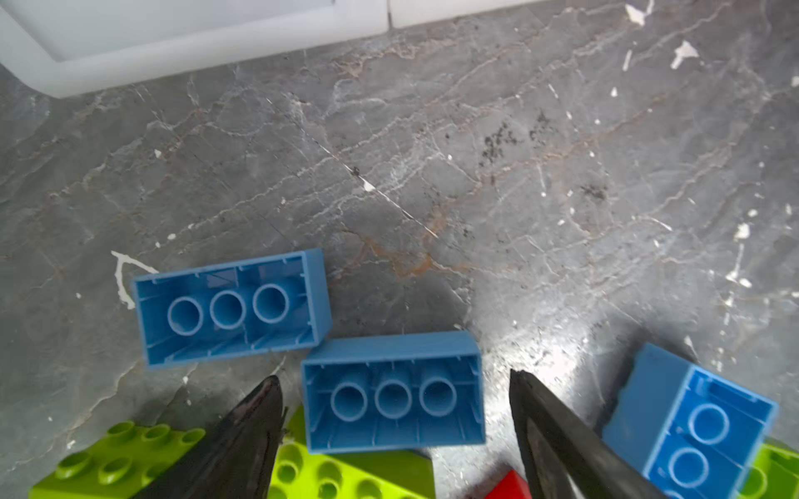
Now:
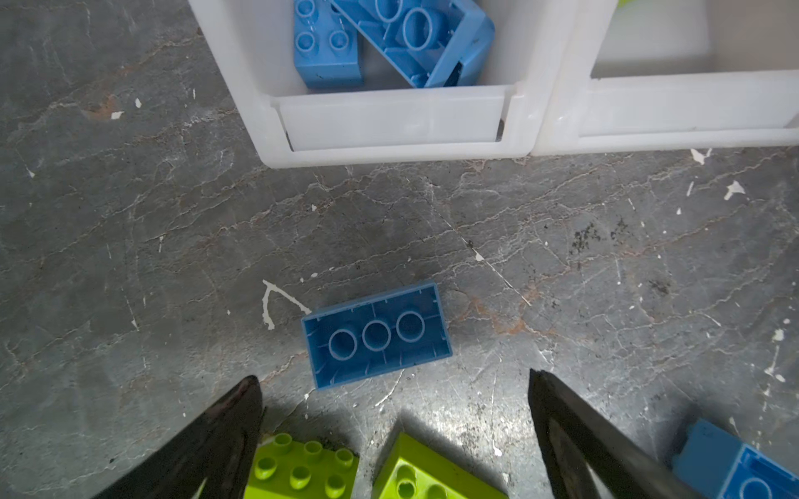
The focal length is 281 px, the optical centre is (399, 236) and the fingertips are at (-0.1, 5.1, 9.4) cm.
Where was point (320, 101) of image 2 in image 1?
out of view
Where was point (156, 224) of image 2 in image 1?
out of view
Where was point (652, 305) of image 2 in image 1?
[586, 215]
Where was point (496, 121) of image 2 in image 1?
out of view
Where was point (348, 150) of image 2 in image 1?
[151, 48]
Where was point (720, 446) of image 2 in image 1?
[668, 372]
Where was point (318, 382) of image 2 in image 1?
[150, 358]
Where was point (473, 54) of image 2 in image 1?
out of view
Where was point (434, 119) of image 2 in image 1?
out of view
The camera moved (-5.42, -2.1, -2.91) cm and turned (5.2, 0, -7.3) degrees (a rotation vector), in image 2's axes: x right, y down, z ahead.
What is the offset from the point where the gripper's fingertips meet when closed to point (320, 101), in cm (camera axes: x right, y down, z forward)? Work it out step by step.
In image 1: out of view, so can't triangulate
Depth ≈ 11.1 cm
Right of the camera ≈ -3.1 cm
Down from the camera ≈ -5.0 cm
Offset = (right, down, depth) - fingertips = (-3.1, -5.0, 11.1) - (-0.1, 5.1, 9.4) = (-3.0, -10.1, 1.7) cm
Between the fingers? no
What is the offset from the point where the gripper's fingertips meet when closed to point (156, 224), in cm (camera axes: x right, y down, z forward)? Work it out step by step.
In image 1: out of view, so can't triangulate
Depth ≈ 15.7 cm
Right of the camera = (x - centre x) · depth / focal length = (156 - 399) · 15.7 / 281 = -13.6 cm
Down from the camera = (y - centre y) · depth / focal length = (224 - 236) · 15.7 / 281 = -0.7 cm
Offset = (right, down, depth) - fingertips = (-13.6, -0.7, 15.7) - (-0.1, 5.1, 9.4) = (-13.5, -5.8, 6.3) cm
Between the fingers? no
